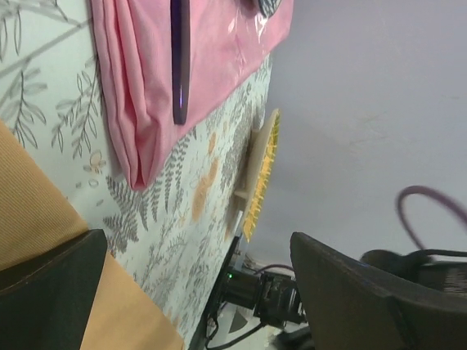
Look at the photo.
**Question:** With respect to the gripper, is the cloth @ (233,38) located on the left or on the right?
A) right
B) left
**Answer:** A

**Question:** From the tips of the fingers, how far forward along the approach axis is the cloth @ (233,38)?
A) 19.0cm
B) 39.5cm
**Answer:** A

